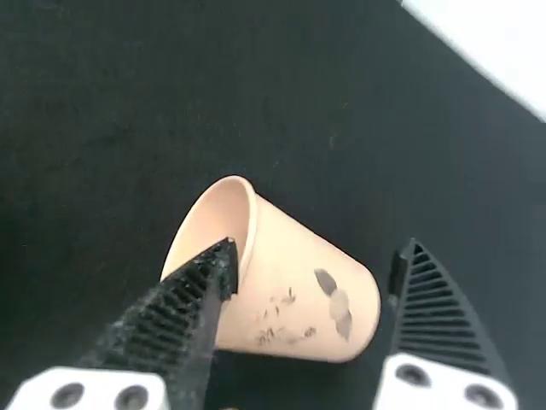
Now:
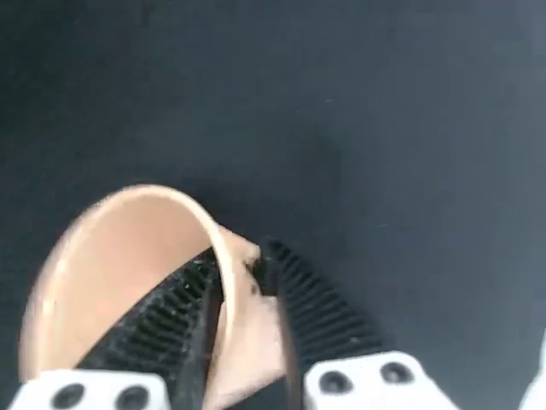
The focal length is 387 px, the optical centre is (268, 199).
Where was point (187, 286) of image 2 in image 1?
on the gripper
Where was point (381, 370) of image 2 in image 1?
on the gripper
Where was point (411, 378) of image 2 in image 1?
on the gripper
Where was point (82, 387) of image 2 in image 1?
on the gripper
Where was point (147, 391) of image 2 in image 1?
on the gripper
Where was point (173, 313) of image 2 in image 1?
on the gripper
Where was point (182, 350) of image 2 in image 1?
on the gripper
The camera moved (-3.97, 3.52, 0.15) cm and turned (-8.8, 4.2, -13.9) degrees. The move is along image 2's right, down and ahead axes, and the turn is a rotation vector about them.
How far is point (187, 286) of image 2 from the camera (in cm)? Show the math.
In image 1: it moves with the camera, so can't triangulate
Estimated depth ~ 10.8 cm
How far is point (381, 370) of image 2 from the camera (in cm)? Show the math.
In image 1: it moves with the camera, so can't triangulate
Estimated depth ~ 8.2 cm
